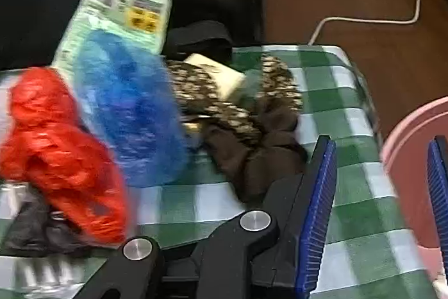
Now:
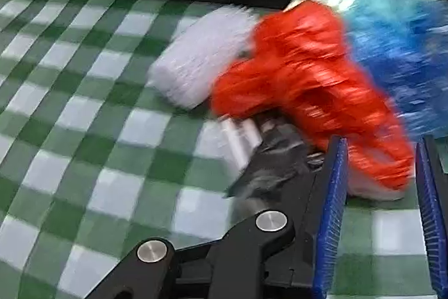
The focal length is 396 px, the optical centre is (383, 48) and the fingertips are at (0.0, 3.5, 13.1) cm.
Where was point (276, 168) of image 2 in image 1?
[23, 229]
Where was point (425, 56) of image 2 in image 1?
[138, 102]
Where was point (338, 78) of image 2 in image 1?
[46, 143]
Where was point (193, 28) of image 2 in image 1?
out of view
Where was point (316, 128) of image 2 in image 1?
[47, 189]
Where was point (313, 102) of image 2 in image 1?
[37, 167]
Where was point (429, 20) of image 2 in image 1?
[133, 64]
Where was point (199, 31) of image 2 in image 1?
out of view
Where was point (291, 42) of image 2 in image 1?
[15, 114]
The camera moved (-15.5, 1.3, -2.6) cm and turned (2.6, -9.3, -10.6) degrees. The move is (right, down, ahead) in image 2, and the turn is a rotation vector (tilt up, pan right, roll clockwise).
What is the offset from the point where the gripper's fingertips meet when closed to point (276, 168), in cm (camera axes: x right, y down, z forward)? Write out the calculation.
Match in image 1: (23, 229)
Lens distortion: too large to triangulate
Depth by eye ≈ 20.1 cm
Right of the camera ≈ -5.8 cm
Down from the camera ≈ 6.5 cm
Offset = (right, down, depth) − fingertips = (-5.8, 6.5, 20.1) − (0.0, 3.5, 13.1) = (-5.8, 3.0, 7.0) cm
If I closed now, would that point be between the fingertips? no
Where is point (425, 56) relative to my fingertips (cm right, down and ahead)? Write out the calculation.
Match in image 1: (138, 102)
Lens distortion: too large to triangulate
Depth by eye ≈ 26.8 cm
Right of the camera = (x − centre x) × depth / focal length = (425 − 383) × 26.8 / 396 = 2.8 cm
Down from the camera = (y − centre y) × depth / focal length = (56 − 48) × 26.8 / 396 = 0.5 cm
Offset = (right, down, depth) − fingertips = (2.8, 0.5, 26.8) − (0.0, 3.5, 13.1) = (2.8, -3.0, 13.7) cm
If I closed now, would that point be between the fingertips? no
